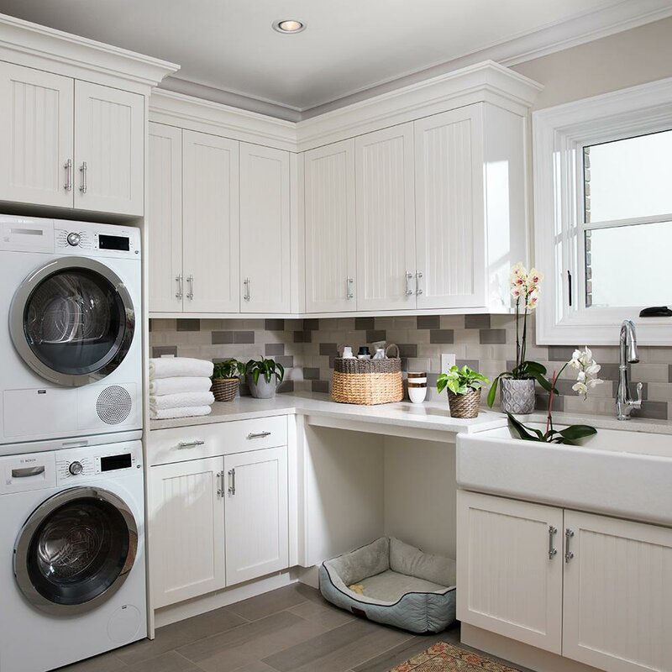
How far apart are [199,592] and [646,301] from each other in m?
2.26

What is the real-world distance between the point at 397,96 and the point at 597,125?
878 mm

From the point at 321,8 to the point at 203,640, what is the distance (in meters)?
2.60

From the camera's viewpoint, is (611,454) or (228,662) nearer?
(611,454)

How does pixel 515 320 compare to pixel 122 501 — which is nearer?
pixel 122 501

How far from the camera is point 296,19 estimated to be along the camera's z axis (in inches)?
113

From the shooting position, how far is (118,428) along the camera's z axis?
2.68 m

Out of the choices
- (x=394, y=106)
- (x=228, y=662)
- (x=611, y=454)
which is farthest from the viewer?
(x=394, y=106)

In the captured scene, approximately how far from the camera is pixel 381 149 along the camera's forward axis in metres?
3.28

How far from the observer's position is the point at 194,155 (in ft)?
10.8

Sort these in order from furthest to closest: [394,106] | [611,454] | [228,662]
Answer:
[394,106] → [228,662] → [611,454]

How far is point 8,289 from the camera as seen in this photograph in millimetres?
2396

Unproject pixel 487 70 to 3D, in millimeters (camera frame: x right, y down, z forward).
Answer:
(624, -1091, 2836)

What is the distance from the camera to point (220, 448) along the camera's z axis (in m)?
3.05

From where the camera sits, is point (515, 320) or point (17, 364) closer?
point (17, 364)

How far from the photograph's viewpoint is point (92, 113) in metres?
2.62

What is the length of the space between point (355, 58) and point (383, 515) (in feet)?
7.75

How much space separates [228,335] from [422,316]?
3.47 ft

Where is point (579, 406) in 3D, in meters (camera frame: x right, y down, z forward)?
(1.04, 0.30, 2.94)

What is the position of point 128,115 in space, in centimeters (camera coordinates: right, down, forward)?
(-82, -87, 271)

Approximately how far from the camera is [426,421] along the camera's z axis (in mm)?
2775

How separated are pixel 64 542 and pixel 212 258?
145 cm

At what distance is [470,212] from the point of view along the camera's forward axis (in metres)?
2.94
